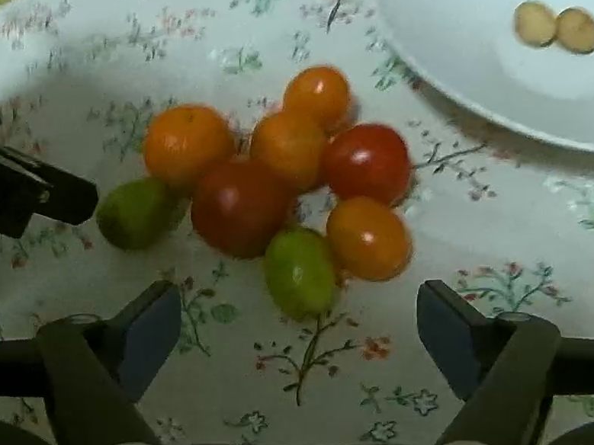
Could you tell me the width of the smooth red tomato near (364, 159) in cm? roughly 3.8cm
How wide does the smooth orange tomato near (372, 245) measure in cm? About 3.7cm.
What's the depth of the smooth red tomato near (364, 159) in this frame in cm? Estimated at 23.3cm.
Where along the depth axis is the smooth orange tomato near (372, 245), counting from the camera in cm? Maybe 21.3cm.
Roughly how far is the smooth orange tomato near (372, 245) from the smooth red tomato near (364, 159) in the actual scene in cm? Close to 3.8cm.
